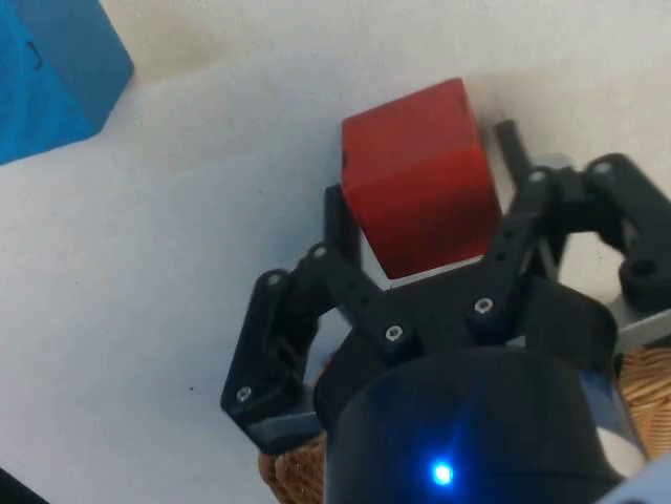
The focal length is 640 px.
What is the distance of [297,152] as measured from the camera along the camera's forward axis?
0.883 ft

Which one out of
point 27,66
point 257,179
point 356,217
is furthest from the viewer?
point 257,179

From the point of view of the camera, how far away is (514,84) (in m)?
0.245

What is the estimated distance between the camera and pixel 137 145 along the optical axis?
269mm

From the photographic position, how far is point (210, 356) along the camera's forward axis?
364mm

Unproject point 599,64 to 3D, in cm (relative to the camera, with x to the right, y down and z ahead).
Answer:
(9.7, -7.4, 23.9)

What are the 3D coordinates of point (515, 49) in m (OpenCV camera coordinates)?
(0.065, -0.079, 0.236)

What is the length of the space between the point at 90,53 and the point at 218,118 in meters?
0.057

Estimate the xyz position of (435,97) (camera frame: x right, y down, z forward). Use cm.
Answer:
(3.6, -6.2, 23.7)

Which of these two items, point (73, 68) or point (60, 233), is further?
point (60, 233)

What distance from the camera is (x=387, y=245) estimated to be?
0.755 ft

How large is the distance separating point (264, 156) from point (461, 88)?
8.7 centimetres

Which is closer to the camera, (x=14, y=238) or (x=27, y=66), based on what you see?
(x=27, y=66)

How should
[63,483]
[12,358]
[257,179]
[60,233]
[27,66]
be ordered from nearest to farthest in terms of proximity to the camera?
[27,66], [257,179], [60,233], [12,358], [63,483]

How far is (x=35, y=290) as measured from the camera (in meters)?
0.331

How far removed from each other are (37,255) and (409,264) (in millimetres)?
190

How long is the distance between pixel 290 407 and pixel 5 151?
5.23 inches

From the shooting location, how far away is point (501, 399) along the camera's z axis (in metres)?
0.111

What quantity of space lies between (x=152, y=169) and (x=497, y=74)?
14.8 cm

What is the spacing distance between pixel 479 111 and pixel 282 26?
83mm

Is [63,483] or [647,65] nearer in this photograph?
[647,65]

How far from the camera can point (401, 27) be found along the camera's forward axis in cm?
23.2

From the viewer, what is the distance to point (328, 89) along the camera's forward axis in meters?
0.249
